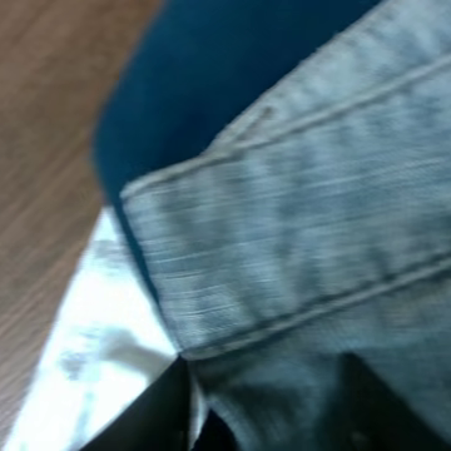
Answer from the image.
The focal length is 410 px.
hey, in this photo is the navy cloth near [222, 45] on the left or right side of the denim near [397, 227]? left
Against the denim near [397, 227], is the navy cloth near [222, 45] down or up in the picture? up
